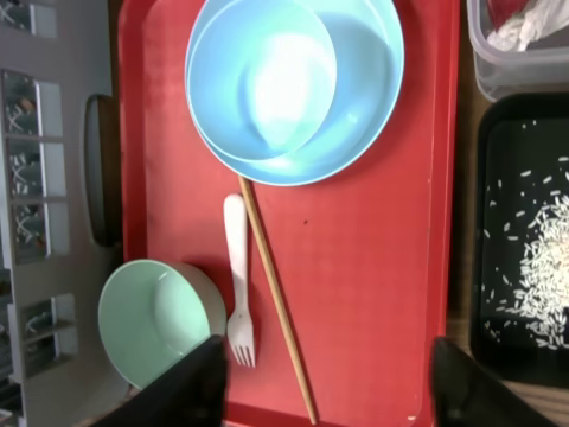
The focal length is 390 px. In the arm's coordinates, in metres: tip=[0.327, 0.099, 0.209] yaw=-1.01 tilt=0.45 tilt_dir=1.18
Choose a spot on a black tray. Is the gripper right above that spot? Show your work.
Black tray: at (538, 128)
Where the gripper would land: (404, 240)
Gap right in the image ≈ 0.092 m
Gap up in the image ≈ 0.083 m
Image right, in the arm's axes = (cos(yaw), sin(yaw)) = (cos(-1.01), sin(-1.01)) = (0.532, -0.847)
Image up, in the arm's axes = (-sin(yaw), cos(yaw)) = (0.847, 0.532)
Move = gap right * image right + gap up * image up = 0.092 * (0.532, -0.847) + 0.083 * (0.847, 0.532) = (0.119, -0.034) m
New position = tip + move = (0.327, 0.099) + (0.119, -0.034) = (0.446, 0.065) m
Distance to move = sqrt(0.119^2 + (-0.034)^2) = 0.124 m
Lined up (within 0.02 m)? 0.124 >= 0.02, so no
